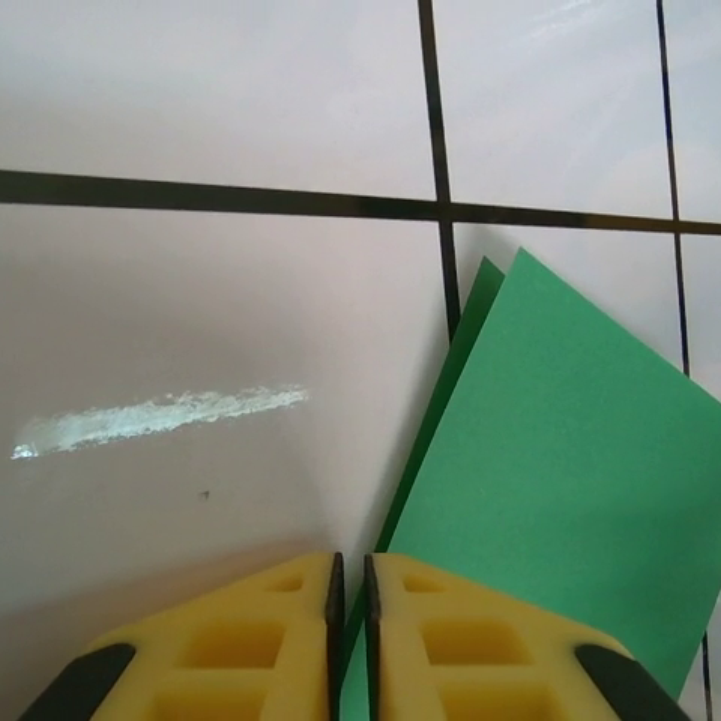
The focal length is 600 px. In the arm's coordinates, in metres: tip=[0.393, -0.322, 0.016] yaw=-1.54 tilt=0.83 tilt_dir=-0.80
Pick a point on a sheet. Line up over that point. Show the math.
Sheet: at (576, 464)
Spot straight below the gripper: (332, 571)
Gap right in the image ~ 0.071 m
Gap up in the image ~ 0.014 m
Image right, in the arm's axes = (cos(yaw), sin(yaw)) = (cos(-1.54), sin(-1.54)) = (0.031, -1.000)
Image up, in the arm's axes = (-sin(yaw), cos(yaw)) = (1.000, 0.031)
Move = gap right * image right + gap up * image up = 0.071 * (0.031, -1.000) + 0.014 * (1.000, 0.031) = (0.016, -0.071) m
New position = tip + move = (0.393, -0.322) + (0.016, -0.071) = (0.409, -0.393) m
Length of the move = sqrt(0.016**2 + (-0.071)**2) = 0.073 m
Lined up to begin with (within 0.02 m)? 0.073 >= 0.02, so no
